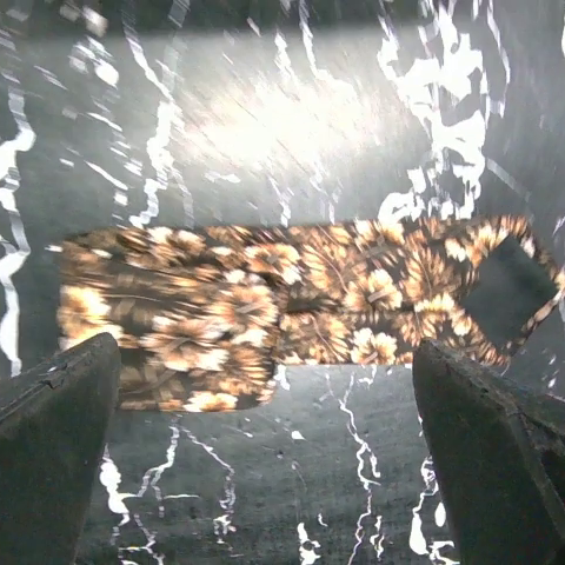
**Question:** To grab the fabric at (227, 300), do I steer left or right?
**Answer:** left

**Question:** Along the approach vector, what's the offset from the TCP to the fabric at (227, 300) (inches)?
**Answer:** 1.6

